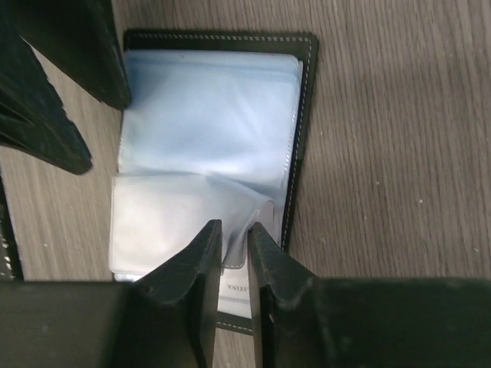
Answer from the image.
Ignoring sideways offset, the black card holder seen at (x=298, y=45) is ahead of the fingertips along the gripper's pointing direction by 7 cm.
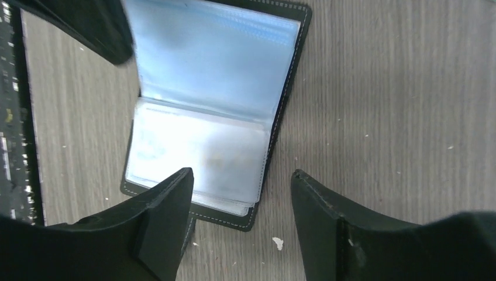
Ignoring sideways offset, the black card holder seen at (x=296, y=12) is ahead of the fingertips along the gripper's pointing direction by 9 cm.
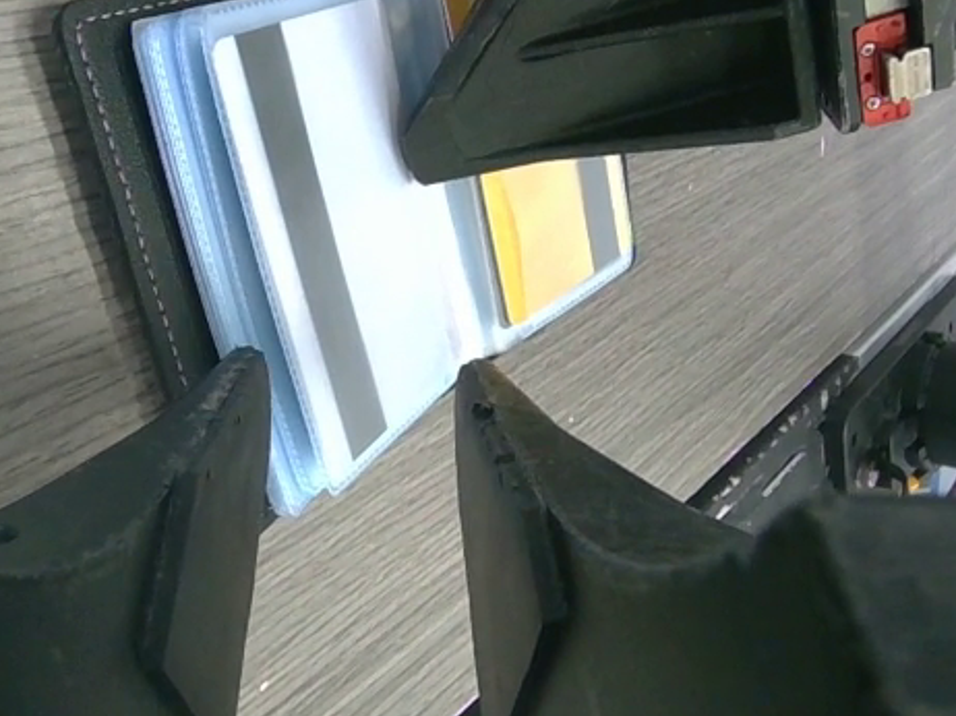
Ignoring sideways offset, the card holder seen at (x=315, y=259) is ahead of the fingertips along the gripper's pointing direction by 3 cm.
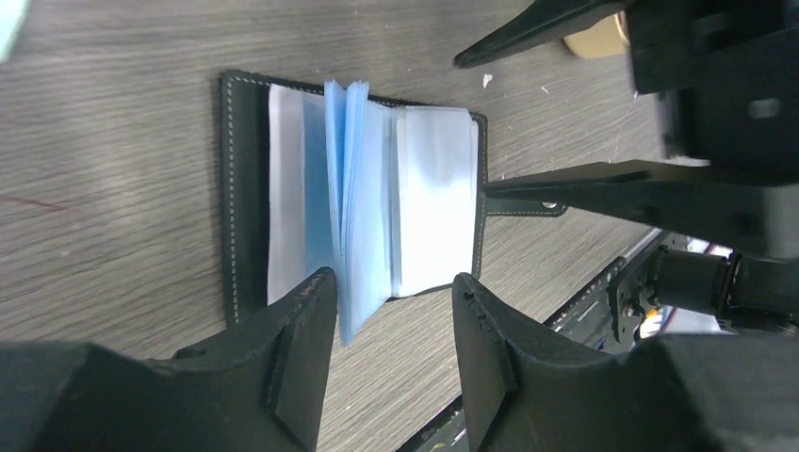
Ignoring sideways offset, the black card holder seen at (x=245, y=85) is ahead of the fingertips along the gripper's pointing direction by 6 cm.
